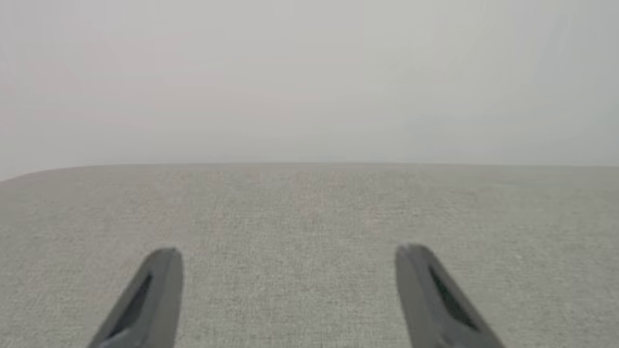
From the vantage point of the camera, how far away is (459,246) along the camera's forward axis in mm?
357

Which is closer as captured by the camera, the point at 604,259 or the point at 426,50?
the point at 604,259

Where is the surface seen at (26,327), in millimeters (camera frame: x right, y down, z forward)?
(-164, 89, 303)

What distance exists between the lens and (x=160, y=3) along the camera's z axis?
0.585 metres

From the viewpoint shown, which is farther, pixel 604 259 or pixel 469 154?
pixel 469 154

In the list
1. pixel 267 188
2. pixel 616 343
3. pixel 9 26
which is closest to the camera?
pixel 616 343

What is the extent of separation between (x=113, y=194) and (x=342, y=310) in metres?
0.246

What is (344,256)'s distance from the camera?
1.150ft

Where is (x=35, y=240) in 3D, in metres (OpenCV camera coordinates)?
(-0.203, 0.049, 0.390)

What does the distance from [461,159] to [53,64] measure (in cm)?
50.3

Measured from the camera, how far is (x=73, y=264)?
35.7cm

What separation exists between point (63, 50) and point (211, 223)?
348 millimetres

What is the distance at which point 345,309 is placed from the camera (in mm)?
303

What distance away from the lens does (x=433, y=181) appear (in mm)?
453

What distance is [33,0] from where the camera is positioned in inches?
22.77

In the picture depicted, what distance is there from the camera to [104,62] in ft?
2.017

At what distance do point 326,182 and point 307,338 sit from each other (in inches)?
7.47

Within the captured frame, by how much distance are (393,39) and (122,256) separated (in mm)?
393

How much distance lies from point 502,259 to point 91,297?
25.5cm

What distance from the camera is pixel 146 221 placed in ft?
1.324

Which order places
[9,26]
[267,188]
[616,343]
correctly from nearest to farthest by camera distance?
[616,343]
[267,188]
[9,26]

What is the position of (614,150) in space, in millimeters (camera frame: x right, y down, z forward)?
(378, -29, 680)

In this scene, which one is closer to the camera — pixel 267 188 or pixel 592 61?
pixel 267 188
